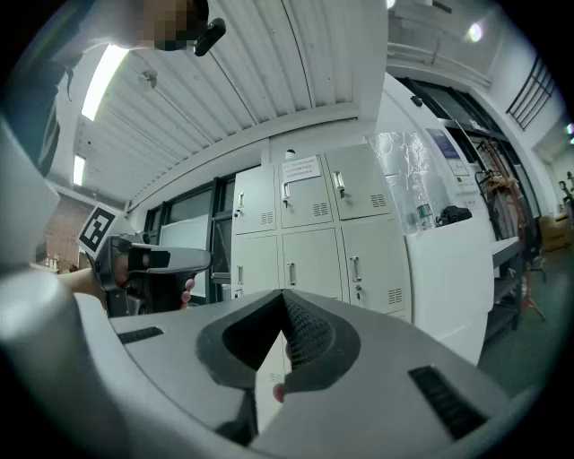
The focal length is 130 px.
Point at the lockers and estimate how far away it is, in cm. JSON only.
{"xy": [314, 242], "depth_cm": 63.1}
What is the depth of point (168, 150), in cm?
152.5
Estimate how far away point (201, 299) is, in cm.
158.3
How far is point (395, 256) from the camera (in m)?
0.501
